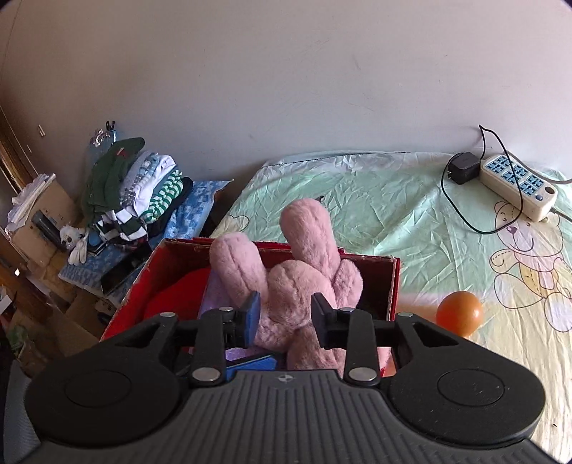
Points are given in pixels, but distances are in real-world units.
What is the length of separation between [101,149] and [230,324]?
1.026 metres

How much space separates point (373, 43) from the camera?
0.377 metres

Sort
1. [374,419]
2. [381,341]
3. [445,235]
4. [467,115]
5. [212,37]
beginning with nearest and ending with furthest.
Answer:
[374,419]
[381,341]
[445,235]
[467,115]
[212,37]

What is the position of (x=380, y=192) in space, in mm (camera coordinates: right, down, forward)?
(171, -73, 464)

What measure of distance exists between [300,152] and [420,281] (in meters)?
0.420

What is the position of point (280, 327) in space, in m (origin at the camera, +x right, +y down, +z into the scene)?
(-0.004, 0.063, 0.169)

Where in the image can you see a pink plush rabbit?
[304,286]

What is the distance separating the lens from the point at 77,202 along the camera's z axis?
37.78 inches

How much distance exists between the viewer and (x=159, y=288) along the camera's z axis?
1.032 ft

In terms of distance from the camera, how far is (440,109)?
1.363 ft

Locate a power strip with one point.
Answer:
(518, 186)

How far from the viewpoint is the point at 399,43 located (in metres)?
0.357

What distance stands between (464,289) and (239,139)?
23.44 inches

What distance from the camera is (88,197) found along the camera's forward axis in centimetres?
49.0

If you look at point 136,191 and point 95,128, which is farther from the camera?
point 95,128

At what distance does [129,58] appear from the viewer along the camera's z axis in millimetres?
544

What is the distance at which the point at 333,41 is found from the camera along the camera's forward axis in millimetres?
401

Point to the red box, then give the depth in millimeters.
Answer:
[393, 282], 195 millimeters

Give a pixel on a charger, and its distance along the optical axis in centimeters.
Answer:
(463,173), 39.8 centimeters

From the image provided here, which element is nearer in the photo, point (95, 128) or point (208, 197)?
point (208, 197)

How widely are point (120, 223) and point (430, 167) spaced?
0.671 meters

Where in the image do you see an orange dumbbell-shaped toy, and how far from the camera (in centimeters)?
[459,314], 22.6 centimeters
